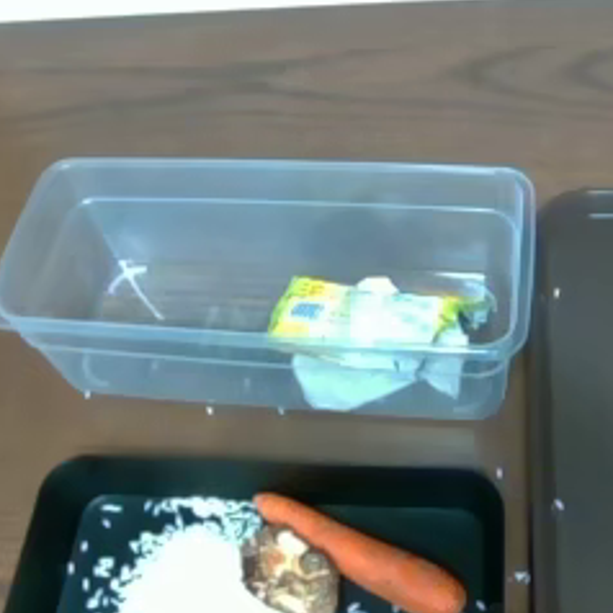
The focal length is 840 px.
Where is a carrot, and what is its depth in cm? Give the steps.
Position in the image: (377, 565)
Edge pixels: (257, 506), (462, 609)
Apparent size = √((462 - 257)² + (609 - 506)²) = 229 px
Physical size ≈ 13.1 cm
Depth = focal length · physical size / apparent size = 840 · 13.1 / 229 = 48.1 cm
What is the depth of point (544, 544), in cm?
47.5
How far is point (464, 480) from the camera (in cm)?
49.1
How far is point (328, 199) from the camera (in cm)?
54.3
